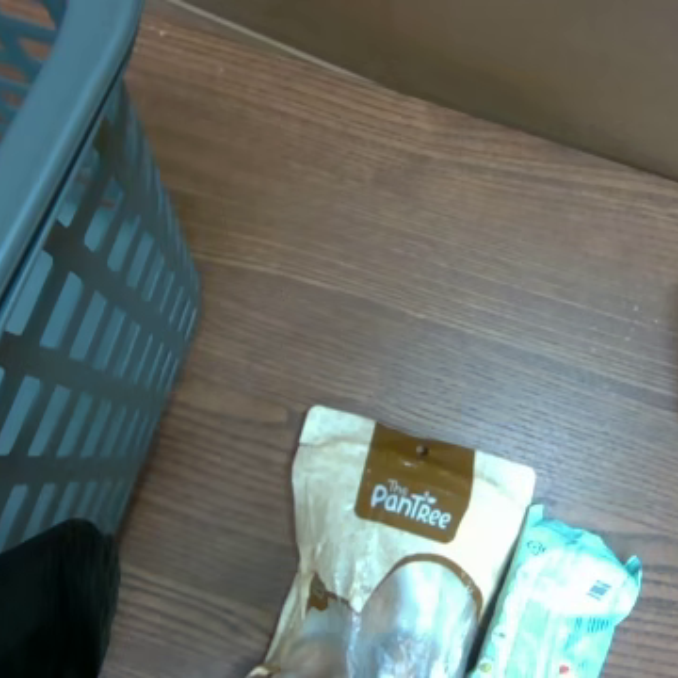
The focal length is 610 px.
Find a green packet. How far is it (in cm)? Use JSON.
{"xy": [571, 590], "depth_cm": 37.4}
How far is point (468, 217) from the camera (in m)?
0.448
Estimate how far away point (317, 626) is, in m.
0.358
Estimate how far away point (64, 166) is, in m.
0.158
